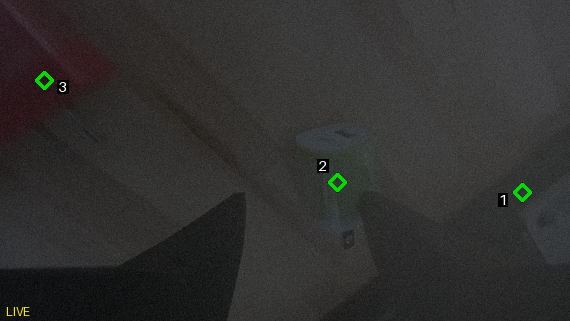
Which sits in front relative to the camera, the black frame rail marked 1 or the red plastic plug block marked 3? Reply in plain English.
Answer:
In the comparison between the black frame rail marked 1 and the red plastic plug block marked 3, the closer to the camera is the red plastic plug block.
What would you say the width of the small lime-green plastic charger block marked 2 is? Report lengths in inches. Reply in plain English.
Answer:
Width-wise, the small lime-green plastic charger block marked 2 comes in at 1.3 inches.
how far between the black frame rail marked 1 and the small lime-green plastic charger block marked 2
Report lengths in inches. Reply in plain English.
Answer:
The vector from the black frame rail marked 1 to the small lime-green plastic charger block marked 2 has a length of 4.3 inches.
